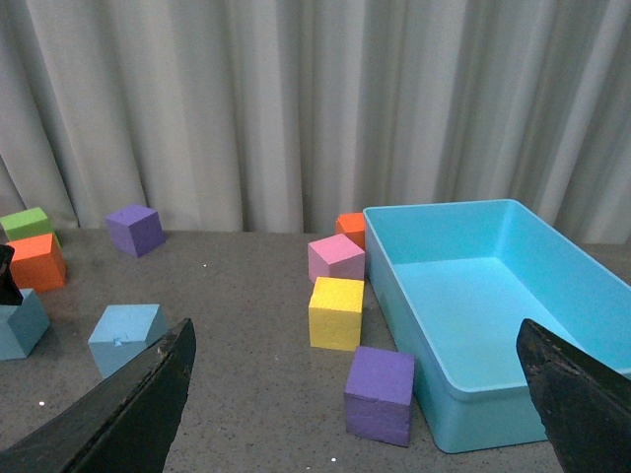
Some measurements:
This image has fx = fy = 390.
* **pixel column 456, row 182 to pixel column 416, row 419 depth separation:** 327 mm
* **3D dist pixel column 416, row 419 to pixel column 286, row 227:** 421 mm
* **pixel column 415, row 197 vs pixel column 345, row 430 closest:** pixel column 345, row 430
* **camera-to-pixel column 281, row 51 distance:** 568 mm
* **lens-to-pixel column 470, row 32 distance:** 565 mm
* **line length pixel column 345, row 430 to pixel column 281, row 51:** 502 mm
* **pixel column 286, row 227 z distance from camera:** 720 mm
